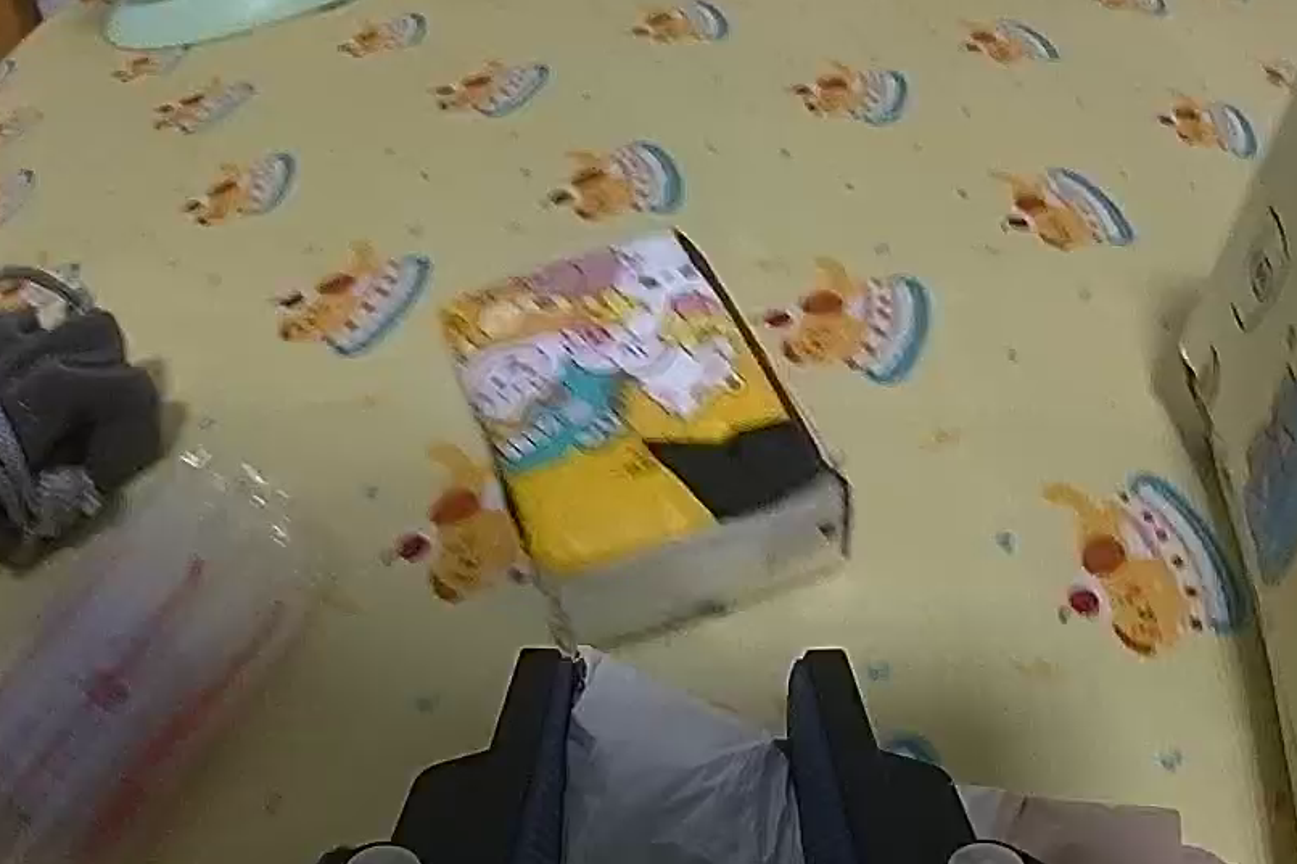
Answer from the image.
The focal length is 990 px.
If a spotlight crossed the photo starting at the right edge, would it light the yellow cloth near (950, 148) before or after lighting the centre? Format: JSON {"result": "before"}
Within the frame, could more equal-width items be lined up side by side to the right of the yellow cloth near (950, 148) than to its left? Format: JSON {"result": "no"}
